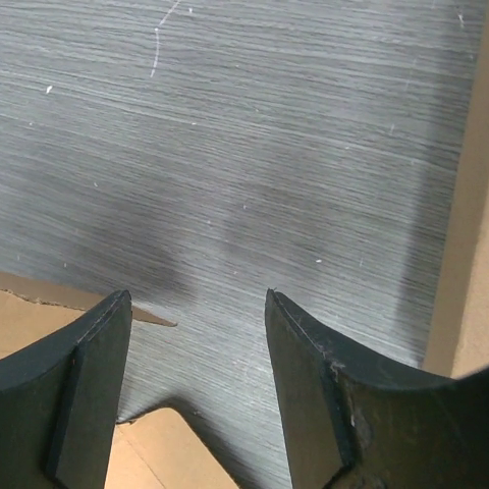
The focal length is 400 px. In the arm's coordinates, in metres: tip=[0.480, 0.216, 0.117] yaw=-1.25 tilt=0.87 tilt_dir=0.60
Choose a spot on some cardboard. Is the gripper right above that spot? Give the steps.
Cardboard: pixel (483, 306)
Going straight down, the gripper lands at: (248, 270)
Error right in the picture: about 0.105 m
Error up in the picture: about -0.004 m
Picture right, in the arm's axes = (cos(yaw), sin(yaw)) = (cos(-1.25), sin(-1.25)) = (0.315, -0.949)
Picture up, in the arm's axes = (-sin(yaw), cos(yaw)) = (0.949, 0.315)
Move = error right * picture right + error up * picture up = 0.105 * (0.315, -0.949) + (-0.004) * (0.949, 0.315) = (0.029, -0.101) m
New position = tip + move = (0.480, 0.216) + (0.029, -0.101) = (0.509, 0.115) m
Length of the move = sqrt(0.029^2 + (-0.101)^2) = 0.105 m
Lined up (within 0.02 m)? 0.105 >= 0.02, so no
